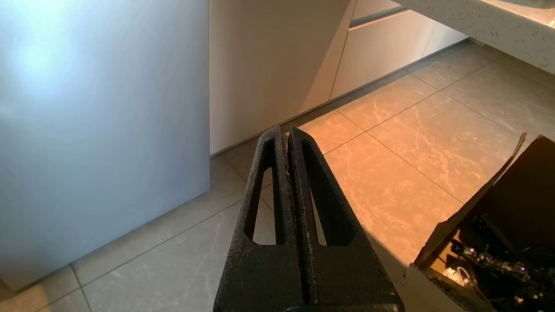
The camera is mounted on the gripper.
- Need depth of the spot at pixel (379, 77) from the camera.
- 1638 mm
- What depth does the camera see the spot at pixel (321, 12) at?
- 1106 mm
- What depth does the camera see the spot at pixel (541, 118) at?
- 1706 mm
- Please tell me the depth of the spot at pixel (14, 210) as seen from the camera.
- 731 mm
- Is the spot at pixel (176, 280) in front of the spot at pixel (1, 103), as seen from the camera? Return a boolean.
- false
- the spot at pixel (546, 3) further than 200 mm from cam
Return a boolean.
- true
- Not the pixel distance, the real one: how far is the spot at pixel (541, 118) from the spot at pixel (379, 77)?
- 794 mm
